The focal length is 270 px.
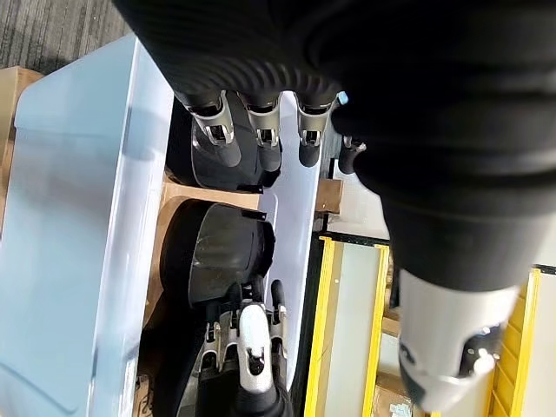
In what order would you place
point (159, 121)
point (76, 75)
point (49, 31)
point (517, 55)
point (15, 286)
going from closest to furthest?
point (517, 55), point (159, 121), point (76, 75), point (15, 286), point (49, 31)

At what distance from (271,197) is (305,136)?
40.3 centimetres

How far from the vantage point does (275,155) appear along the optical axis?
0.18 meters

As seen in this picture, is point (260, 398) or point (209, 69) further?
point (260, 398)

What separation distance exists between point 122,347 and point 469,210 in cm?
23.9

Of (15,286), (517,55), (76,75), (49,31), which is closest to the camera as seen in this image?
(517,55)

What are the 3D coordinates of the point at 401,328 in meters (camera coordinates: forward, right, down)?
(0.074, 0.032, 0.028)

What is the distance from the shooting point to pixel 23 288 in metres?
0.28

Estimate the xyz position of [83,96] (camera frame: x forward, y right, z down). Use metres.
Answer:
(0.241, -0.176, -0.112)

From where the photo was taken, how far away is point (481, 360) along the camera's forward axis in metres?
0.06

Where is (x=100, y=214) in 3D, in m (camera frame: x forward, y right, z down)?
(0.218, -0.146, -0.008)

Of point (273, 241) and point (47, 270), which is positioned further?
point (273, 241)

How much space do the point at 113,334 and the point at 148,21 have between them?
0.701 feet

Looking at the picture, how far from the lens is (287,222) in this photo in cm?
56.9

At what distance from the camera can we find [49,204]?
26.1 cm

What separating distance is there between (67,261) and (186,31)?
25.3 centimetres

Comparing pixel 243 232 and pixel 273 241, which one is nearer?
pixel 243 232

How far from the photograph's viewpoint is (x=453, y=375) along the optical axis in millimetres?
65

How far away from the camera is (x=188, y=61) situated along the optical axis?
0.08m

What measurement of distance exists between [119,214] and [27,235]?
165 mm

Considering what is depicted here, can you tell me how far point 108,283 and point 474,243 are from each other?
22.9 cm

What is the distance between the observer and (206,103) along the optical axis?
4.52 inches

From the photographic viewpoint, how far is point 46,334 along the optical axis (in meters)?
0.25
